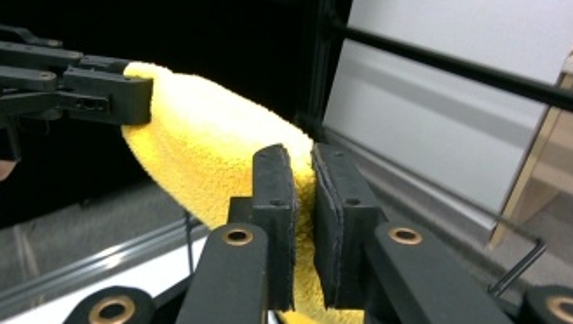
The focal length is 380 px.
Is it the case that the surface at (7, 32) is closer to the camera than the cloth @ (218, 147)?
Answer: no
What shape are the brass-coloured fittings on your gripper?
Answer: round rings
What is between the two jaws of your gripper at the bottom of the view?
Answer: a yellow cloth
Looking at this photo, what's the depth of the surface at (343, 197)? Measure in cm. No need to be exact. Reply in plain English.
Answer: The surface at (343, 197) is at a depth of 8 cm.
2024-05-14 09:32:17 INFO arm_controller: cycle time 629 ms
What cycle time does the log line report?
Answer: 629 ms
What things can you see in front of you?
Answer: I can see a yellow cloth, two black grippers, dark metal bars and a pale panel.
